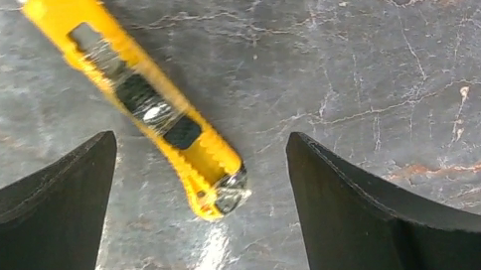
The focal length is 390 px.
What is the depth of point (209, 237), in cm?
20.4
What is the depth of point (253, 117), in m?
0.180
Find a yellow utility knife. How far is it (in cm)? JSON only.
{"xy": [59, 5], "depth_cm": 13.6}
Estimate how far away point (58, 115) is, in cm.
16.2
